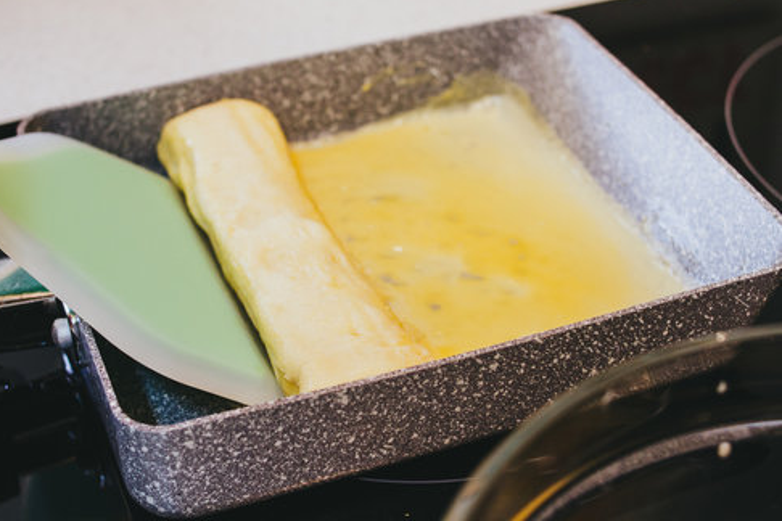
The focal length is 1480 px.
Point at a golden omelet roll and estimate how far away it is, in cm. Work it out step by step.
Location: (280, 251)
Edge pixels: (190, 113), (364, 377)
Size in pixels = sqrt((364 - 190)^2 + (377 - 113)^2) = 316 px
Physical size: about 11.5 cm
Depth = focal length * physical size / size in pixels = 1480 * 11.5 / 316 = 53.9 cm
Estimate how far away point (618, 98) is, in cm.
59.9
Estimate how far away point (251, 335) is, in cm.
52.3
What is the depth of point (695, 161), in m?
0.56
